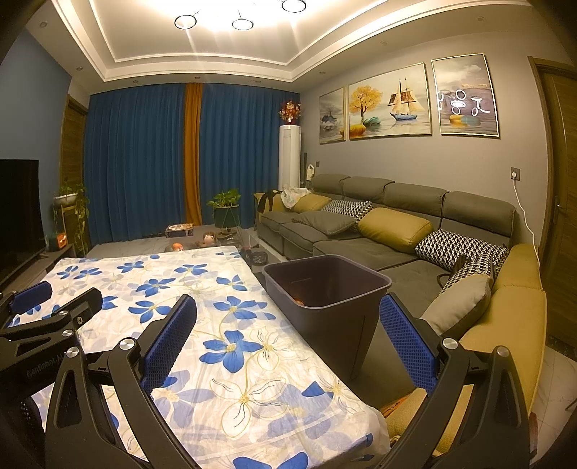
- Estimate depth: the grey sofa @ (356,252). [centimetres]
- Around 155.6 centimetres
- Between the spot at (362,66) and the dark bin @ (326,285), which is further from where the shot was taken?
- The spot at (362,66)
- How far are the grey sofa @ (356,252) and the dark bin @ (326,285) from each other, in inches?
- Around 39.8 inches
